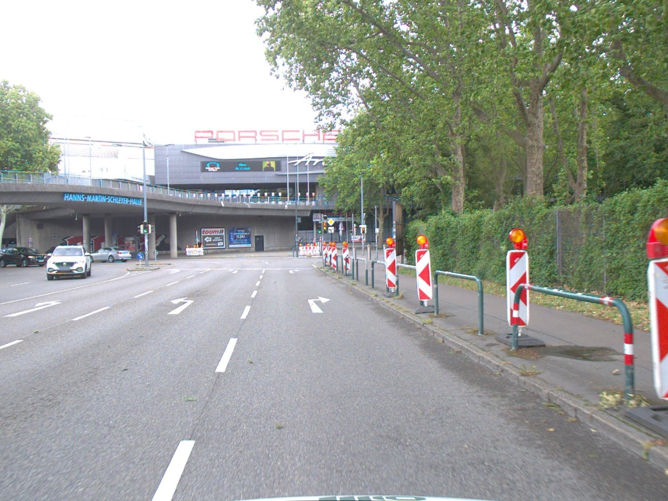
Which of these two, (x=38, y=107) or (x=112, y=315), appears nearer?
(x=112, y=315)

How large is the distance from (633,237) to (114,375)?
1031cm

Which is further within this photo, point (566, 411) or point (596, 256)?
point (596, 256)

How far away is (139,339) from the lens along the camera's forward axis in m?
11.2

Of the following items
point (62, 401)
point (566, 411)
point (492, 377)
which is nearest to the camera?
point (566, 411)

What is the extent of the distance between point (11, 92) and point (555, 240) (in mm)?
74695

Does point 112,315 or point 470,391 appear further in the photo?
point 112,315

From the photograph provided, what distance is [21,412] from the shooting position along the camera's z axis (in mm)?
6297

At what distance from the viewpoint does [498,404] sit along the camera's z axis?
650 centimetres

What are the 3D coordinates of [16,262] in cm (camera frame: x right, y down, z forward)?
(-2617, 92, 5572)

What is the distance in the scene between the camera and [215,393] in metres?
7.06

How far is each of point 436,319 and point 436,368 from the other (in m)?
4.32

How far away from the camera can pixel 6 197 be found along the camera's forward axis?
51.8 meters

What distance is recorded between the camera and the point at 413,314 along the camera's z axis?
14.0m

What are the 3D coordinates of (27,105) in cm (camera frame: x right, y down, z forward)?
(-3564, -1610, 7854)

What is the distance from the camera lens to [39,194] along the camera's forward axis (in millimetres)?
54774

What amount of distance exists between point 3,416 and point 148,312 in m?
9.65

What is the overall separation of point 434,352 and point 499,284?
1105cm

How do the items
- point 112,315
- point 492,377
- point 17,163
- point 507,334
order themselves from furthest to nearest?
point 17,163 → point 112,315 → point 507,334 → point 492,377

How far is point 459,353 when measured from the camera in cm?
960

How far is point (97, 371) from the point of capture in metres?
8.27

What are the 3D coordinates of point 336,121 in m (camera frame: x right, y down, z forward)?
(0.16, -7.56, 41.41)

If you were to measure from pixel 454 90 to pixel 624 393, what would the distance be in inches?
586
